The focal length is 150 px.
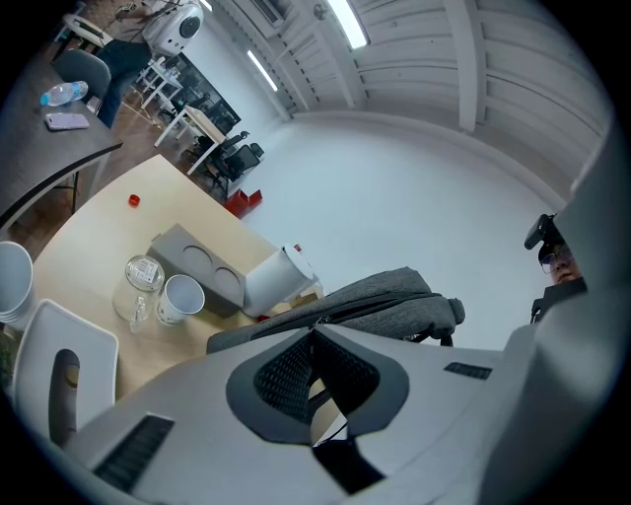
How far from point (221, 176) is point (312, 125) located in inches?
77.30

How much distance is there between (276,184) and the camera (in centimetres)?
176.6

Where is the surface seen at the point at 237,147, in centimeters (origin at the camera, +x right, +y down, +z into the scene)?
(-172.3, -236.2, 291.0)

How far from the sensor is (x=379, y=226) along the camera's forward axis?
912 mm

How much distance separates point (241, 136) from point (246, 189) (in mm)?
1325

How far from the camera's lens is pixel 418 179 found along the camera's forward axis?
36.22 inches

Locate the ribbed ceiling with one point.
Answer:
(493, 60)

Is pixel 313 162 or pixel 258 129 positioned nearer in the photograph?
pixel 313 162

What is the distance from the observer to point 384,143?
1264 millimetres

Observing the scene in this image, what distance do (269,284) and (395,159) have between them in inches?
56.45

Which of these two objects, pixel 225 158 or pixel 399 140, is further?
pixel 225 158

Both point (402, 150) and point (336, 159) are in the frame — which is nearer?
point (402, 150)

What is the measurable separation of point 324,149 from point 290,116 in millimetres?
3008

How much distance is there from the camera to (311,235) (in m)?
1.135

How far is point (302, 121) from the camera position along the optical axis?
276.9 cm

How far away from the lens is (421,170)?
3.082ft

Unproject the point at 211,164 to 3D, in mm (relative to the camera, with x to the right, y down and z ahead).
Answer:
(-1895, -1600, 2325)

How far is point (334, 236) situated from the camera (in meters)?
1.032
